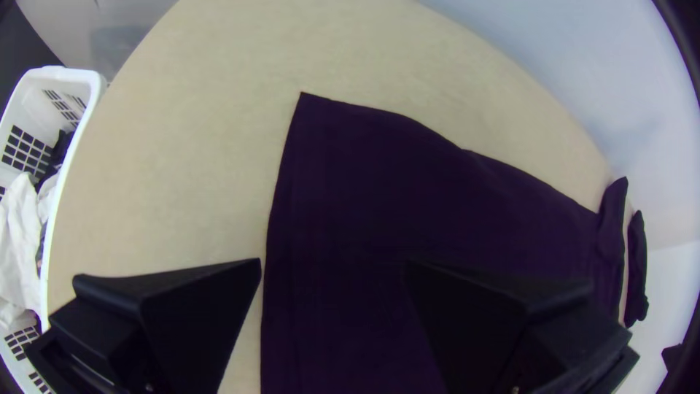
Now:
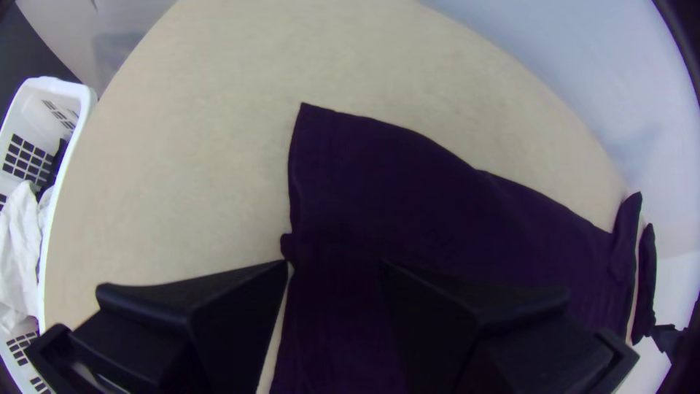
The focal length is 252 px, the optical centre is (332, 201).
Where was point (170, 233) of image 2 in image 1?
[181, 212]
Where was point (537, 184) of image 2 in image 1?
[522, 162]
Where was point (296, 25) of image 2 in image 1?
[293, 20]
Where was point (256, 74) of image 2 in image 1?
[258, 65]
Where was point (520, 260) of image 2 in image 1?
[509, 229]
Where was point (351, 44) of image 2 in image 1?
[344, 37]
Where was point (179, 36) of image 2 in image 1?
[181, 32]
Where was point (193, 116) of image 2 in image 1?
[201, 104]
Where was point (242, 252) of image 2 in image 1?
[251, 225]
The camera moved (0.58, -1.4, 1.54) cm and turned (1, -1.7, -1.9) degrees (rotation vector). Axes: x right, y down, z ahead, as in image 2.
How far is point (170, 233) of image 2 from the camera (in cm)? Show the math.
Same point in image 1: (181, 212)
Lens distortion: too large to triangulate
Depth: about 13.5 cm
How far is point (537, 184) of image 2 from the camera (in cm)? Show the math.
Same point in image 1: (522, 162)
Lens distortion: too large to triangulate
Depth: about 17.8 cm
